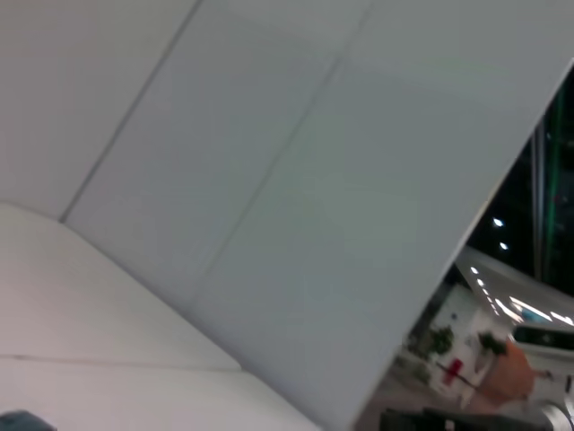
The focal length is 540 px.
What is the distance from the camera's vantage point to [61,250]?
40.39 inches

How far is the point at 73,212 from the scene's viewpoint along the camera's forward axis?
4.191ft

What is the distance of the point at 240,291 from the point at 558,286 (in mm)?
4767

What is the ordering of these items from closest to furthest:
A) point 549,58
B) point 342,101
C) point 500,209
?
point 549,58 < point 342,101 < point 500,209

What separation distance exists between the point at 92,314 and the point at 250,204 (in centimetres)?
40.4

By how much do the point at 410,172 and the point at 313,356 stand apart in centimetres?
36.2

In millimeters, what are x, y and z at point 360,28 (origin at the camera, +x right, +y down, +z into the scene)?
(157, -381, 1097)

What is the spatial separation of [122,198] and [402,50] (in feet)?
2.201

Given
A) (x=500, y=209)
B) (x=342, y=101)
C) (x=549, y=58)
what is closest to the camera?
(x=549, y=58)

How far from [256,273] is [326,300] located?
153mm

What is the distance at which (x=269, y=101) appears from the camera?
1.141m

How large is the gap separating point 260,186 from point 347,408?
17.55 inches

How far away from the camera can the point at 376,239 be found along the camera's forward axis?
3.131ft

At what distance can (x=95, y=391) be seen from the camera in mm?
558

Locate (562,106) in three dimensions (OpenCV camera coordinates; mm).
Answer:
(1914, -765, 3753)

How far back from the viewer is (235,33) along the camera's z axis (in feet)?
4.015

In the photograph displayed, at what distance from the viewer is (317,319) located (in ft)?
3.124

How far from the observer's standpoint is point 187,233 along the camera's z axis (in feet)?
3.698

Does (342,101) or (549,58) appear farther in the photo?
(342,101)

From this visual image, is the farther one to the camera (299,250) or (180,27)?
(180,27)

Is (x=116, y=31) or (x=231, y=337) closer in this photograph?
(x=231, y=337)

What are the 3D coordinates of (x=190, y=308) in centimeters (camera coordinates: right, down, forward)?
(-17.8, 17.6, 107.1)

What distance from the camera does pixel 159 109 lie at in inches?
49.24
